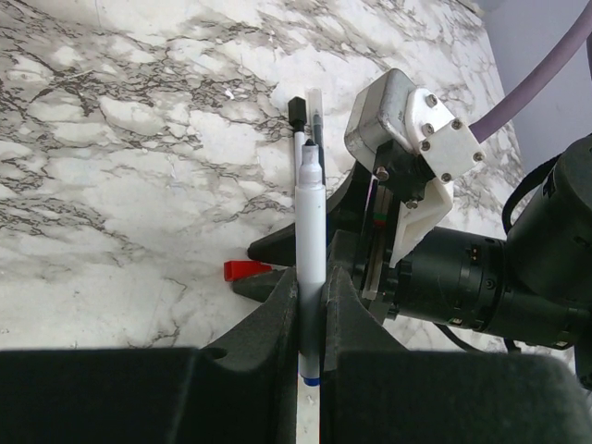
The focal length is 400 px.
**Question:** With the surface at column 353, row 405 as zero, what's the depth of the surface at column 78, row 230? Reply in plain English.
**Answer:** The surface at column 78, row 230 is 20.7 centimeters farther back.

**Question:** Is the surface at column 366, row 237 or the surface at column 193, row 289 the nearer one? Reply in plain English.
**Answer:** That's the surface at column 366, row 237.

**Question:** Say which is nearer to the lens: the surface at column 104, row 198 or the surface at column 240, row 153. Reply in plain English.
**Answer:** Should be the surface at column 104, row 198.

